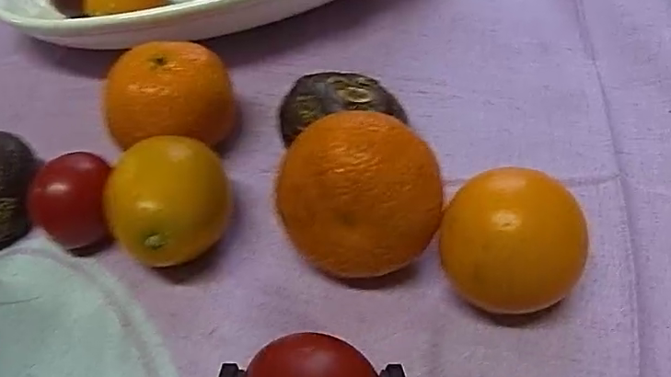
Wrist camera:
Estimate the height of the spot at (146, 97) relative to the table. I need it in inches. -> 1.2in
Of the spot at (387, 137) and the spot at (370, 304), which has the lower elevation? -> the spot at (370, 304)
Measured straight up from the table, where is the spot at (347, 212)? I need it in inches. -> 1.1in
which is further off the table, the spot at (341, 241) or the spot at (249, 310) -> the spot at (341, 241)
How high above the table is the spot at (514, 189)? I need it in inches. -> 1.2in
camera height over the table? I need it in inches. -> 5.3in
